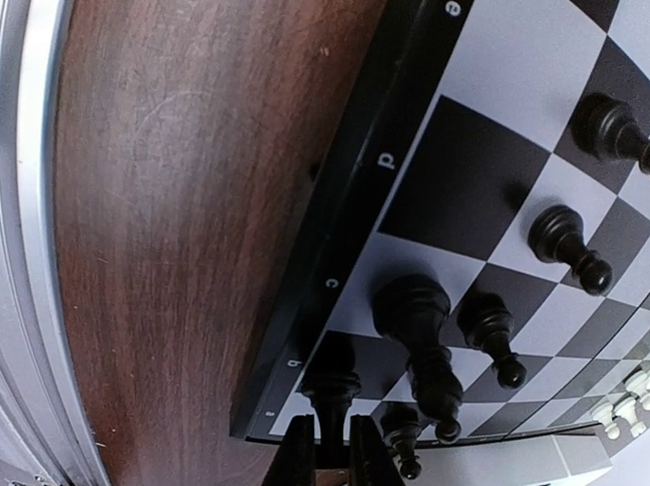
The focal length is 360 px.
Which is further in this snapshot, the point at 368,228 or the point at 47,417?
the point at 47,417

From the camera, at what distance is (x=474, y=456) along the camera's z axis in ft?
0.512

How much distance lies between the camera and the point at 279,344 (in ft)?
0.307

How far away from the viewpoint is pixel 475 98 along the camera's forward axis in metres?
0.060

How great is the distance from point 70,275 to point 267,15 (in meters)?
0.096

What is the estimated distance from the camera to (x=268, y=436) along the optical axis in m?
0.125

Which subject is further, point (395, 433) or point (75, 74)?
point (395, 433)

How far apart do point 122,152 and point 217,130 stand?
0.083 ft

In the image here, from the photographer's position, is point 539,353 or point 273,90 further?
point 539,353

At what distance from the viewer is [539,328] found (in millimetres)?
103

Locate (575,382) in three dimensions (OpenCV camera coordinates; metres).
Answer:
(0.121, 0.067, 0.134)

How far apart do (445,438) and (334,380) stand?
1.54 inches

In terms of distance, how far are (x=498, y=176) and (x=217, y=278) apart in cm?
7.8

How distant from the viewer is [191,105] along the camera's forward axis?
2.84 inches

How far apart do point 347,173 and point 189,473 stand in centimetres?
22.4

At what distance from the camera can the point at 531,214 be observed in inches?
3.00

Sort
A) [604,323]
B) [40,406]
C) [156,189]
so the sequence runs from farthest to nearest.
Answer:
[40,406] > [604,323] > [156,189]

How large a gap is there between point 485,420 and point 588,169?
120 millimetres

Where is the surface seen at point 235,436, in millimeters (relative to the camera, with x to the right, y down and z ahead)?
(-36, 77, 126)

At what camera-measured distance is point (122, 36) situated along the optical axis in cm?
6.1

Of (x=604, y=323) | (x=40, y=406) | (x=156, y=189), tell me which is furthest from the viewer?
(x=40, y=406)

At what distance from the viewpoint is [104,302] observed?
102 mm

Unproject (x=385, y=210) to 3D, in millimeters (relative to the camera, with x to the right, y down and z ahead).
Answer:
(12, -7, 73)
